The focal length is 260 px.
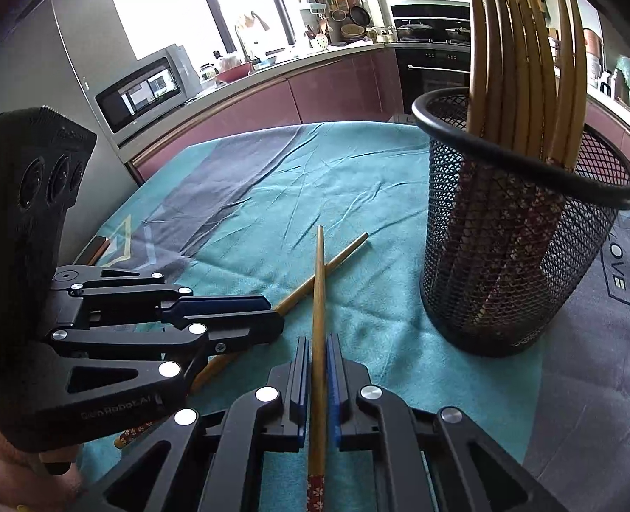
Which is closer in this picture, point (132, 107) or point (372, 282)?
point (372, 282)

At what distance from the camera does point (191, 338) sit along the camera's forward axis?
3.28 inches

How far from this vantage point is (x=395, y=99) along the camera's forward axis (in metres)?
1.866

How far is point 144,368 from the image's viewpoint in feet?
0.203

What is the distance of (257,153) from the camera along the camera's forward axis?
30.0 cm

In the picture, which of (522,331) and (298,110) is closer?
(522,331)

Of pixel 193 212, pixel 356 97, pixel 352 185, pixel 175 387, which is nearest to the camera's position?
pixel 175 387

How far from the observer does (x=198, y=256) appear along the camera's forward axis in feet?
0.631

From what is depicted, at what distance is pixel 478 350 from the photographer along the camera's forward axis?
0.095m

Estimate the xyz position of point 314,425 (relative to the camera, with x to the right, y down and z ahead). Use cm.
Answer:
(0.0, 6.0, 7.9)

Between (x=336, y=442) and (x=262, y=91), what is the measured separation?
1014 millimetres

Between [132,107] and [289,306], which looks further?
[132,107]

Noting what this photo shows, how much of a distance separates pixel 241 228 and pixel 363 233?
0.097 meters

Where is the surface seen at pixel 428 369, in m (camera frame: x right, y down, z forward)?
(0.050, 0.049, 0.099)

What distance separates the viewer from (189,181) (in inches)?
12.34

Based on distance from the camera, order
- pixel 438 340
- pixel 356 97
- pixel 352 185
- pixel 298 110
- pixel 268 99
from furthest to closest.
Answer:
pixel 356 97 > pixel 298 110 > pixel 268 99 > pixel 352 185 > pixel 438 340

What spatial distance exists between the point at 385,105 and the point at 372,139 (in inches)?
81.09

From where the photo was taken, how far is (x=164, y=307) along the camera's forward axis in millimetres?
107

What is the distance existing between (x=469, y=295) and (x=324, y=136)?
0.798ft

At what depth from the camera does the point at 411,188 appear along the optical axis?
185 millimetres

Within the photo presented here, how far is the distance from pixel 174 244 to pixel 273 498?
0.701ft

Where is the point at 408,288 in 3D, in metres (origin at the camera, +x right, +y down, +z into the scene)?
(0.049, 0.016, 0.129)

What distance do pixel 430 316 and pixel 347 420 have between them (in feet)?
0.237
